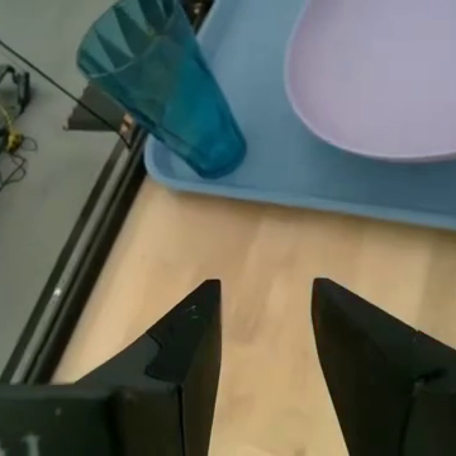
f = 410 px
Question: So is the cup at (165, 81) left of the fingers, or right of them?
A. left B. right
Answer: A

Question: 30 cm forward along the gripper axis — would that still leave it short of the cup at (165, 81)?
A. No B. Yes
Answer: A

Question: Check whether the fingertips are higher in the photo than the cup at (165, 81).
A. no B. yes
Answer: A

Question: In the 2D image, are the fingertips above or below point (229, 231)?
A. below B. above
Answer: A

